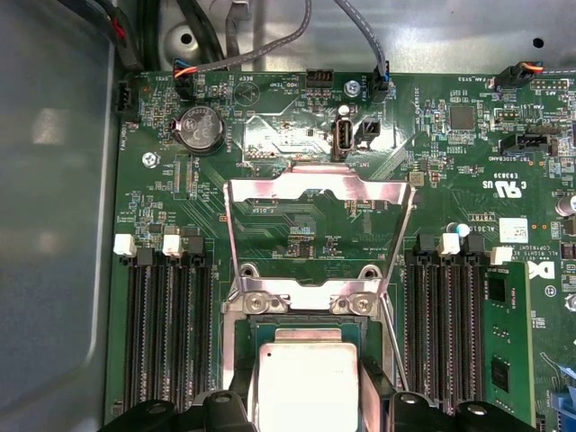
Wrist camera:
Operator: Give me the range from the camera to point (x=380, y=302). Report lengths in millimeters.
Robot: Estimated at 158 mm.
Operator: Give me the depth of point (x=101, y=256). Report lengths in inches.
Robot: Approximately 6 in.
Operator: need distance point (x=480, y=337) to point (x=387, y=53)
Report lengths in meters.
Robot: Close to 0.15 m.
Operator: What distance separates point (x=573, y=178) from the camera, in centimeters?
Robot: Looks like 16 cm.
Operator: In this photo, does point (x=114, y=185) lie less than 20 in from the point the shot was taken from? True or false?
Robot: True
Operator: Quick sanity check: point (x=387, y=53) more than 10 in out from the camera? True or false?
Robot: False
